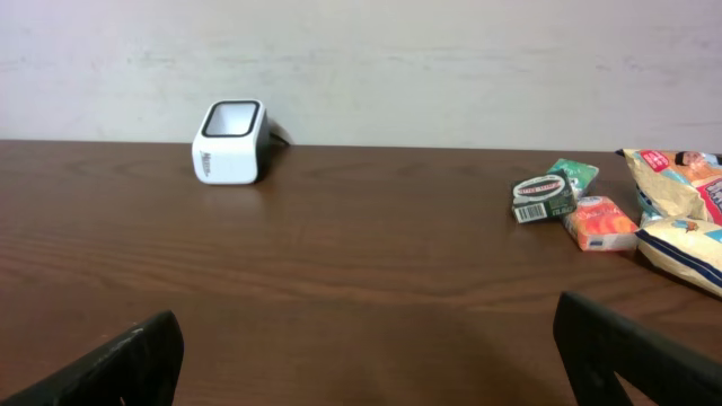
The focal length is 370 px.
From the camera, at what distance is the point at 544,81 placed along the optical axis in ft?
1.74

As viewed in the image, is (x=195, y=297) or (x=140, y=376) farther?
(x=195, y=297)

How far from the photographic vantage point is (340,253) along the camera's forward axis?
38.3 centimetres

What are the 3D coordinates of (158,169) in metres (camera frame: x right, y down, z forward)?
(-0.309, -0.049, 0.566)

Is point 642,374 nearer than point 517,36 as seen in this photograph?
Yes

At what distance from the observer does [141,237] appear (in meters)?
0.42

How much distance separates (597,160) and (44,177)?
841 mm

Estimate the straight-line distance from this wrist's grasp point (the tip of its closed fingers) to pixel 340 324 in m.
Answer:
0.22

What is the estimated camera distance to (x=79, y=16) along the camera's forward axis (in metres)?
0.56

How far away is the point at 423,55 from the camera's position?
1.747ft

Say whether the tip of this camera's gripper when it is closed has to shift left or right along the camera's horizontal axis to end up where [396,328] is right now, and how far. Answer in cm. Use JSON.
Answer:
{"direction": "right", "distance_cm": 3.2}

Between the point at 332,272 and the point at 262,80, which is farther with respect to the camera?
the point at 262,80

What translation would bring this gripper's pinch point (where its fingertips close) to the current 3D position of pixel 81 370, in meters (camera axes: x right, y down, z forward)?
(-0.049, -0.005, -0.031)

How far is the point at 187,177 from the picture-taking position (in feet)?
1.77

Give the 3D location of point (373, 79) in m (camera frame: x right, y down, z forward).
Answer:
(0.025, -0.186, 0.558)

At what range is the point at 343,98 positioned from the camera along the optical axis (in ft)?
1.90

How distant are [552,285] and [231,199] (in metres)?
0.38

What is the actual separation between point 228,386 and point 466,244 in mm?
260

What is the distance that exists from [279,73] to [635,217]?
1.700 feet

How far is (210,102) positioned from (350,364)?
50.4 centimetres

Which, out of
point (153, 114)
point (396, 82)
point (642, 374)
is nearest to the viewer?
point (642, 374)

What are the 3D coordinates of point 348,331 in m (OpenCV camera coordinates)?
(-0.008, 0.106, 0.299)

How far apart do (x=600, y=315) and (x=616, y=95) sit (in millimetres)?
585

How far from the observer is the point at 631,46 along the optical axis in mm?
495

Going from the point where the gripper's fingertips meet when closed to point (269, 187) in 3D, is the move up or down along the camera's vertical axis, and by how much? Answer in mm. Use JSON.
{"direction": "up", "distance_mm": 54}

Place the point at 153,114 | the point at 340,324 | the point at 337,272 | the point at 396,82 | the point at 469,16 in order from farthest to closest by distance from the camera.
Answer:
1. the point at 153,114
2. the point at 396,82
3. the point at 469,16
4. the point at 337,272
5. the point at 340,324

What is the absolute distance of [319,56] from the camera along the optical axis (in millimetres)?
551
